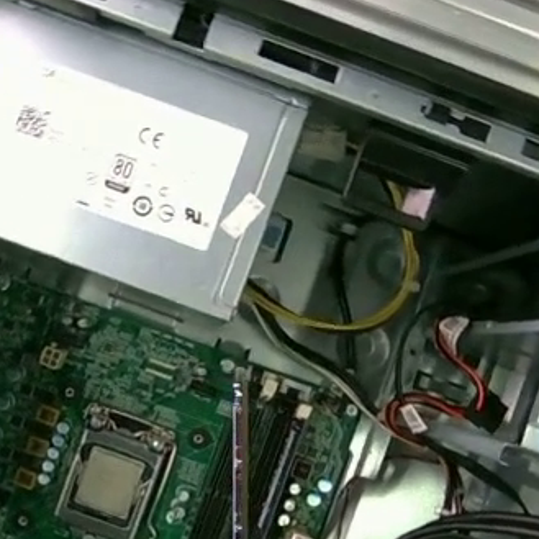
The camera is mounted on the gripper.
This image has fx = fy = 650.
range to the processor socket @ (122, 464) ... 13.8 inches.
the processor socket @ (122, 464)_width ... 1.9 inches.
